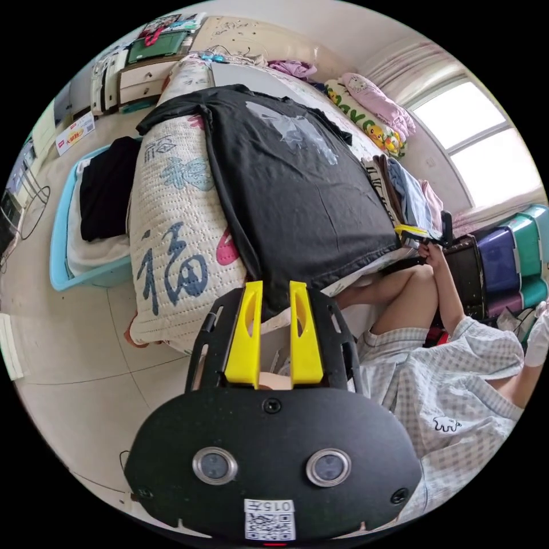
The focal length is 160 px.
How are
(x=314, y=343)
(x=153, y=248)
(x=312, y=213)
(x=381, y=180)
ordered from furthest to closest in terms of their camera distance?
(x=381, y=180) > (x=312, y=213) > (x=153, y=248) > (x=314, y=343)

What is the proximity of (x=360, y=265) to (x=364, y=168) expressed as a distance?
0.391 metres

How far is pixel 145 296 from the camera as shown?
0.138 meters

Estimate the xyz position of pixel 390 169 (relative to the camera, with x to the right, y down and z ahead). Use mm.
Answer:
(414, -398, 412)

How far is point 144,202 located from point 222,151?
133mm

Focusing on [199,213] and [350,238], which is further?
[350,238]

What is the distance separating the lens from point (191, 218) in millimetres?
156

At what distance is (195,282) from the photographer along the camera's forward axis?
0.474 feet

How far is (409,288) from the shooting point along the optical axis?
436mm

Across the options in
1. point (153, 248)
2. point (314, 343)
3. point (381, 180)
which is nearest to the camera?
point (314, 343)

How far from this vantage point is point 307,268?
20.1cm

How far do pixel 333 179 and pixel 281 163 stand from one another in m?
0.129

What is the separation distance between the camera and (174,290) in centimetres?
13.9

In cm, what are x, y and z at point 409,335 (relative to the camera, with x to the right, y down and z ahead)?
(35.1, 14.9, 32.1)

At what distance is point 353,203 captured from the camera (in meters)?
0.293

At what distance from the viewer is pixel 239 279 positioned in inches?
6.36

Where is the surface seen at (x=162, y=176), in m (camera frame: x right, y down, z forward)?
(-0.152, -0.137, 0.154)

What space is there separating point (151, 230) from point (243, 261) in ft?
0.382

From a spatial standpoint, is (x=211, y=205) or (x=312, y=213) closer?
(x=211, y=205)

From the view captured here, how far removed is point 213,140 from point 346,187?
28.1cm

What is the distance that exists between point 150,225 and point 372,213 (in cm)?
42.8

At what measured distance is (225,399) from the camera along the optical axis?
4.6 cm

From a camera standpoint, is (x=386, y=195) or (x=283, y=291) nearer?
(x=283, y=291)
